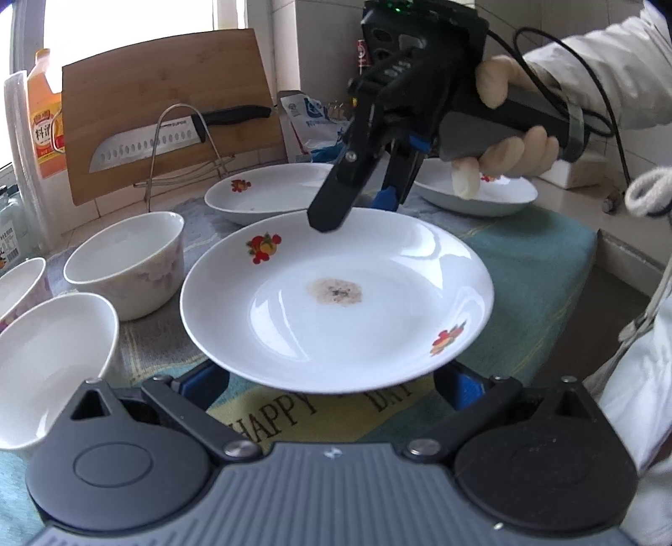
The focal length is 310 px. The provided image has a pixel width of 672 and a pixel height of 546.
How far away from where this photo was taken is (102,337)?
0.468 feet

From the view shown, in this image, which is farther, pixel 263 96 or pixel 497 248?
pixel 263 96

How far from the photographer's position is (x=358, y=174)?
0.144m

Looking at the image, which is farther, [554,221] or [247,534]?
[554,221]

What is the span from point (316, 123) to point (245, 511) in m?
0.596

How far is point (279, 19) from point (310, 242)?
2.074ft

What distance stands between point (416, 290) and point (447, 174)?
31.1 cm

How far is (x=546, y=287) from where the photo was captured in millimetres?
220

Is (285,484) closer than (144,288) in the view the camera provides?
Yes

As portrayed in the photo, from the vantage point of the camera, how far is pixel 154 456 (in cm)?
5.2

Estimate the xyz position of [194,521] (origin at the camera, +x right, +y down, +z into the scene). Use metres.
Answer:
(-0.024, 0.042, 0.038)

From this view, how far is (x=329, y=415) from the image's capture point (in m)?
0.144

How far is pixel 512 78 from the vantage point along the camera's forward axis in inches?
6.11

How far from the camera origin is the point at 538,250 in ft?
0.882

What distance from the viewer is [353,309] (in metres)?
0.186

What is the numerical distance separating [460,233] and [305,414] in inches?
9.48

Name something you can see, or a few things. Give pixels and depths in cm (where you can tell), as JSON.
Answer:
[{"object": "stained plate", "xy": [336, 294], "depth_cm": 19.7}, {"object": "bottle label", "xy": [43, 139]}]

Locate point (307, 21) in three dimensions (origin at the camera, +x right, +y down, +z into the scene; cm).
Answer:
(-5.9, -54.9, 48.6)
